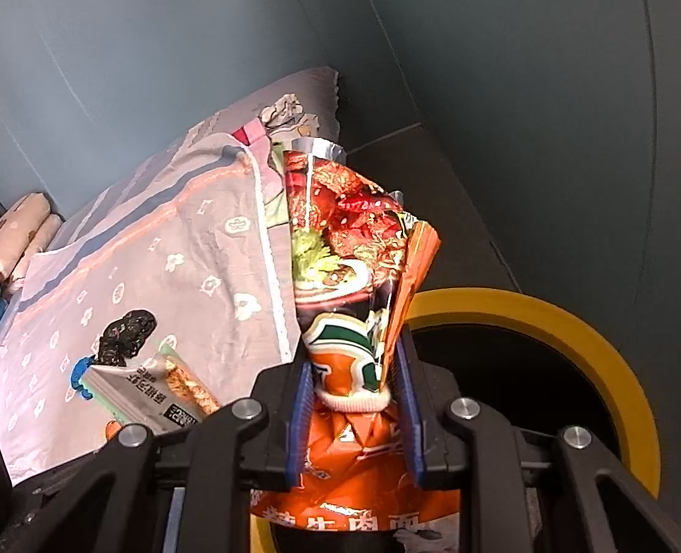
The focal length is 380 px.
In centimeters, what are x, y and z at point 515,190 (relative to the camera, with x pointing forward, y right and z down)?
(60.5, 30.9, -14.8)

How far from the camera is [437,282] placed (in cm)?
100.9

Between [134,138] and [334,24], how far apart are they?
3.651ft

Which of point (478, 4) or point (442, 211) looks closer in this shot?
point (478, 4)

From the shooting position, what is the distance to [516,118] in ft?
1.46

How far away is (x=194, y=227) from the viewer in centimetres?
65.6

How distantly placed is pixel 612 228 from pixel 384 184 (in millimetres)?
1184

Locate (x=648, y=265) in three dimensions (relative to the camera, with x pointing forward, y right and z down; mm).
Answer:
(246, 265, -2)

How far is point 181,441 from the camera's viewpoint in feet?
0.25

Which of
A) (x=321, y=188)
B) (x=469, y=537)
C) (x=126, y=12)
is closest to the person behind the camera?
(x=469, y=537)

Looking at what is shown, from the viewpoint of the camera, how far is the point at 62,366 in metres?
0.64

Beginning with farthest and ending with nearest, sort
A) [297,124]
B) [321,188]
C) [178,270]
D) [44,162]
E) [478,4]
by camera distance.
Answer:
[44,162] → [297,124] → [178,270] → [478,4] → [321,188]

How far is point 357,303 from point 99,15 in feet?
6.31

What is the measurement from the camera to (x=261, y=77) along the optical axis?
146.4 centimetres

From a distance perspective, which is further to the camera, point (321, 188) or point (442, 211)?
point (442, 211)

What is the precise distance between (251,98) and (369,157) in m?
0.58

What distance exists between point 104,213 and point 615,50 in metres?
1.70

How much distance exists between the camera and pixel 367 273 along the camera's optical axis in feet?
0.33

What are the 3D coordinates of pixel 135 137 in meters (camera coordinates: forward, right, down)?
(1.595, -1.039, -0.668)

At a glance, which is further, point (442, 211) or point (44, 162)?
point (44, 162)

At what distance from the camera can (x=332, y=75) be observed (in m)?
1.38

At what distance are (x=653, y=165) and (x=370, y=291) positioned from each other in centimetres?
24.7

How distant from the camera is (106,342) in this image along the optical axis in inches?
19.84
